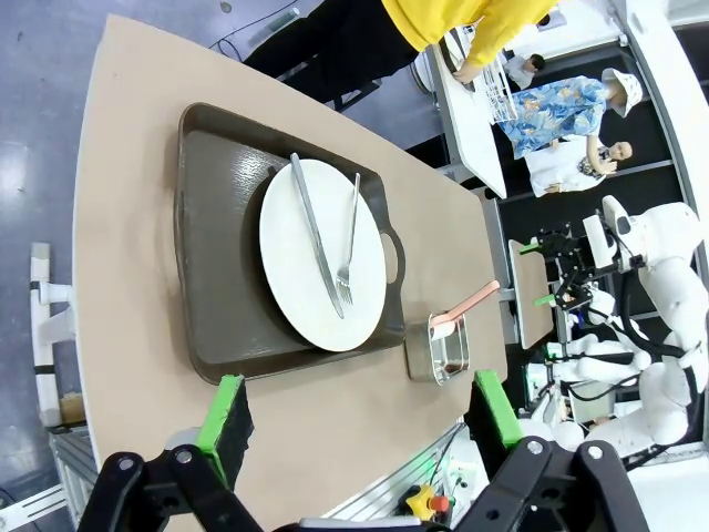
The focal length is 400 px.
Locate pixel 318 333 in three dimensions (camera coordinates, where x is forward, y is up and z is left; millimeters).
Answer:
(481, -74, 43)

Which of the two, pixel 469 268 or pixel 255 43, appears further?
pixel 255 43

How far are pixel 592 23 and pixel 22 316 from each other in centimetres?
516.2

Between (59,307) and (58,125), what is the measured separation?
0.570 m

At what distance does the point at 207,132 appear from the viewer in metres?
0.409

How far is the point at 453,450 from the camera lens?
1.076m

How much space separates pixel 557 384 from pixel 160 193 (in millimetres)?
2245

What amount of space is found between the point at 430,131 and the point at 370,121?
1.013 meters

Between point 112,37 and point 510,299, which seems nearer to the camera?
point 112,37

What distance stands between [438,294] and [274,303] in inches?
18.25

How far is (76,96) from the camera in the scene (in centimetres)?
101.9

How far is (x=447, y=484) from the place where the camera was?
1.023m

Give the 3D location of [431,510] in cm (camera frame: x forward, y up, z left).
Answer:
(82.0, -55.9, -18.2)

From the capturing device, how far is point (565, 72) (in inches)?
142.22

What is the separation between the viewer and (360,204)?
23.67 inches

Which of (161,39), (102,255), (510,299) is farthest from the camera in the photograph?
(510,299)

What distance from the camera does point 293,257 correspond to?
18.67 inches

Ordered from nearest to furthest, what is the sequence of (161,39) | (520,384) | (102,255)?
(102,255) < (161,39) < (520,384)

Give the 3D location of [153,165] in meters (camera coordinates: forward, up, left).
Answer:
(0.352, 0.104, 0.196)

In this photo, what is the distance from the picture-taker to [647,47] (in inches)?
116.44

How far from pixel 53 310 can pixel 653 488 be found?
176.7cm

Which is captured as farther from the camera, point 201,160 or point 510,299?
point 510,299

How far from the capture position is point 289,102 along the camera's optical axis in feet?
1.764
